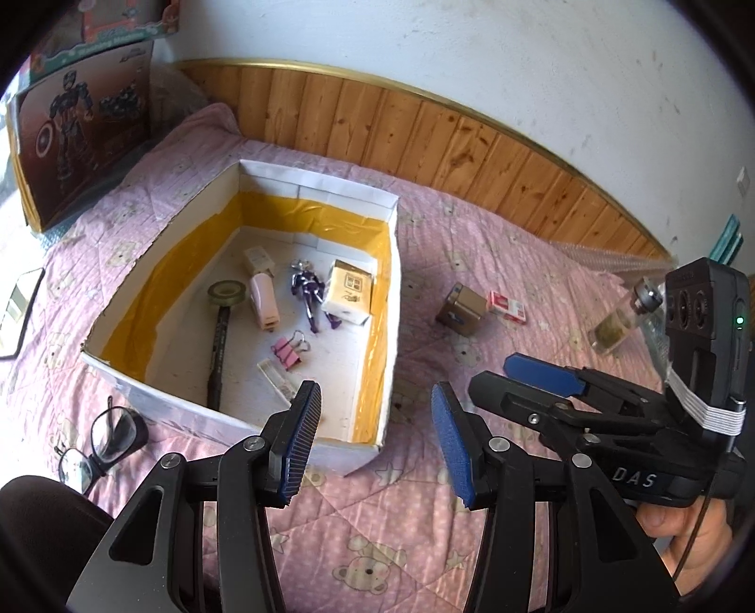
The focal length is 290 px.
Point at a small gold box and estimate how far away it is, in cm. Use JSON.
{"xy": [462, 309], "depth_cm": 37.2}
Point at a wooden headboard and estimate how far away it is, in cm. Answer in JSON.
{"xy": [394, 128], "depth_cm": 57.5}
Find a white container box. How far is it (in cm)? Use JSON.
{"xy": [150, 341], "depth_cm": 22.7}
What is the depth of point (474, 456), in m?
0.072
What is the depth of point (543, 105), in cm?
44.6
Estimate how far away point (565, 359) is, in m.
0.431
